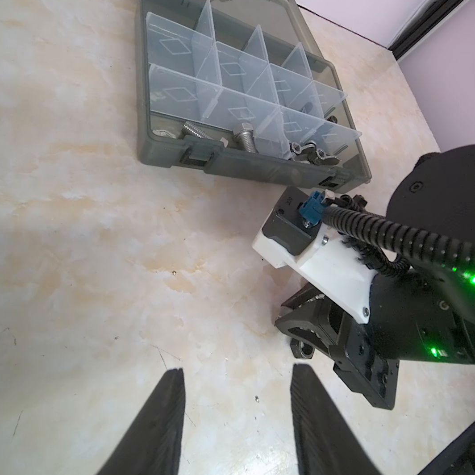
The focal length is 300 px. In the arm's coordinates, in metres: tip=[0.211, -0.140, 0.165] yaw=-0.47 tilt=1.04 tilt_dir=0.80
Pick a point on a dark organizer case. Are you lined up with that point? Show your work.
Dark organizer case: at (220, 166)
Where the gripper would land if lowered vertically: (132, 389)
Error right in the image ≈ 0.053 m
Error up in the image ≈ 0.189 m
Image right, in the arm's axes = (cos(yaw), sin(yaw)) = (cos(-0.47), sin(-0.47)) = (0.892, -0.453)
Image up, in the arm's axes = (-sin(yaw), cos(yaw)) = (0.453, 0.892)
Move = error right × image right + error up × image up = 0.053 × (0.892, -0.453) + 0.189 × (0.453, 0.892) = (0.133, 0.145) m
New position = tip + move = (0.211, -0.140) + (0.133, 0.145) = (0.344, 0.005) m
Length of the move = √(0.133² + 0.145²) = 0.197 m
Lined up (within 0.02 m)? 0.197 ≥ 0.02, so no
